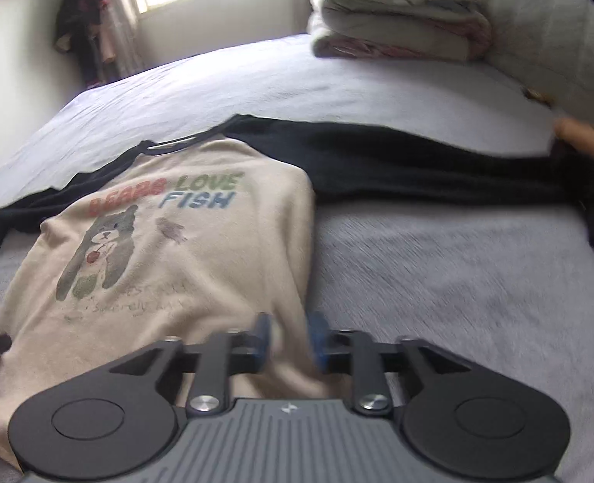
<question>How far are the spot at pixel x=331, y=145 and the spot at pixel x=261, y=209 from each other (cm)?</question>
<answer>13.0 centimetres</answer>
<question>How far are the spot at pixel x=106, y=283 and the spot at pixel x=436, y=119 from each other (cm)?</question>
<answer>43.0 centimetres</answer>
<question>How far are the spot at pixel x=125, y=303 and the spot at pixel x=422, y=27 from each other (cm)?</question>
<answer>89.7 centimetres</answer>
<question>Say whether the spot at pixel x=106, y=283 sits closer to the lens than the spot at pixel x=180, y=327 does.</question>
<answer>no</answer>
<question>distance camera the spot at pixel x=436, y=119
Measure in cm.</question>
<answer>34.0 centimetres</answer>
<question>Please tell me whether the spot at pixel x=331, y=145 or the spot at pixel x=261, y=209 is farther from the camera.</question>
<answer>the spot at pixel x=331, y=145</answer>
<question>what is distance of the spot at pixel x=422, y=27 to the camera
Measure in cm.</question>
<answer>58.1 centimetres</answer>
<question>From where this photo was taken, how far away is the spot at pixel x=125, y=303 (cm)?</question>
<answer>16.4 centimetres</answer>
